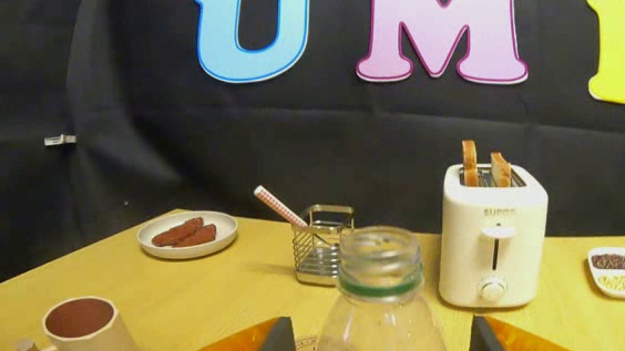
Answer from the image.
Taking depth into account, the white toaster at (492,236) and the spot at pixel (256,79) are 64.9 cm apart.
Of the spot at pixel (171,267) and the white toaster at (492,236), nearest the camera position is the white toaster at (492,236).
Between the spot at pixel (123,134) and the spot at pixel (239,107), the one more in the foreground is the spot at pixel (239,107).
Relative to the camera, the spot at pixel (256,79) sits at a depth of 81.0 cm.
The straight-line distance between the spot at pixel (514,54) and the spot at pixel (123,134) is 112.2 cm.
The camera sees the spot at pixel (514,54) at a depth of 61.0 cm.
The segment joining the spot at pixel (239,107) and the spot at pixel (153,154) has a length of 38.1 cm.
The distance from the camera to the spot at pixel (166,174) is 103.1 cm.
